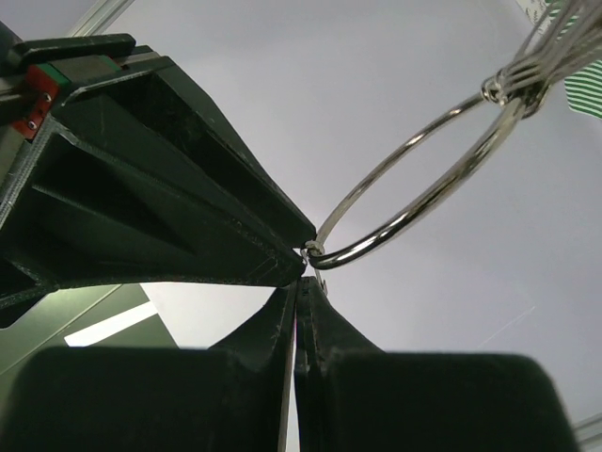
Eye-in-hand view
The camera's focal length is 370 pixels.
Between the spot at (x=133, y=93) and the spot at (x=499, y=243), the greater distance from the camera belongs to the spot at (x=499, y=243).
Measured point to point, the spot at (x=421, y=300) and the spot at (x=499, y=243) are 6.8 inches apart.
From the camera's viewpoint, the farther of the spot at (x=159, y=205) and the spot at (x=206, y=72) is the spot at (x=206, y=72).
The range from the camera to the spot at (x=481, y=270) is 26.1 inches.
